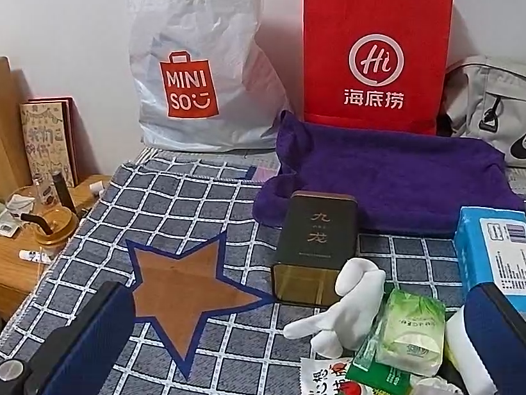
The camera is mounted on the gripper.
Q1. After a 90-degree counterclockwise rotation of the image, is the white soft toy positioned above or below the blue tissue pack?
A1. below

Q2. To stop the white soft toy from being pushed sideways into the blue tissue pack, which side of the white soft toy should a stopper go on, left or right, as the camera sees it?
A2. right

